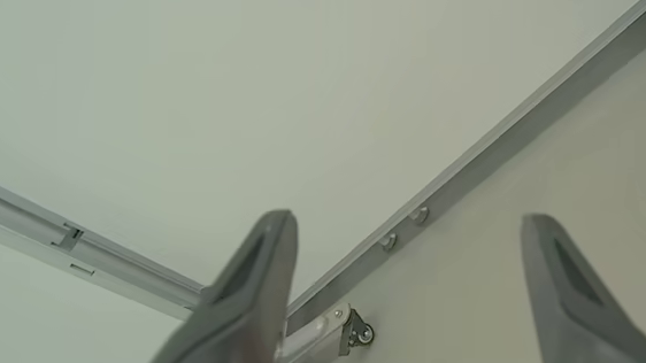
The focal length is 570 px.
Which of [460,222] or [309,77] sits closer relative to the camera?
[309,77]

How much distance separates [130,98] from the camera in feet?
2.809

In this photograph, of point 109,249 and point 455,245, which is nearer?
point 455,245

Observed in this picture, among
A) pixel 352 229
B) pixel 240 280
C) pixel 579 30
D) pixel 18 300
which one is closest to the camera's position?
pixel 240 280

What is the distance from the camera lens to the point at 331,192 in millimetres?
941

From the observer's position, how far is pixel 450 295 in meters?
0.851

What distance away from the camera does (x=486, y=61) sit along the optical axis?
0.778m

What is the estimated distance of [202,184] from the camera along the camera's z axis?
948mm

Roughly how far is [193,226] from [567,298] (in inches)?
37.88

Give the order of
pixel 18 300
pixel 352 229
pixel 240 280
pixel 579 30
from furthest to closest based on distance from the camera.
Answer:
pixel 352 229
pixel 18 300
pixel 579 30
pixel 240 280

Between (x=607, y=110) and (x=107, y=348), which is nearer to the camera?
(x=607, y=110)

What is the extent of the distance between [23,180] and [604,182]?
0.886 metres

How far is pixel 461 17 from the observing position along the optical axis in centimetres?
74.1

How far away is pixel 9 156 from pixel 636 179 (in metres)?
0.916

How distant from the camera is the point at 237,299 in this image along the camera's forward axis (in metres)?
0.090

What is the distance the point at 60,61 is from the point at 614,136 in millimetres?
771

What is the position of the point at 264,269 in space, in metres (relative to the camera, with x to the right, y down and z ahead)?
(-0.010, 0.015, 0.096)

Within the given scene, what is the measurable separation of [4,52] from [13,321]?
0.372 metres

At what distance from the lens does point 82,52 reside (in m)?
0.814

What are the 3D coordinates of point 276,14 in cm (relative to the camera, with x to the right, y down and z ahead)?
(-6.1, -22.2, 76.1)

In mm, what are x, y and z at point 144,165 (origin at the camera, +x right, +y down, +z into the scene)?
(-281, -24, 931)

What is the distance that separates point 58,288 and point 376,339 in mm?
503

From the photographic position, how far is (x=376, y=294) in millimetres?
1032
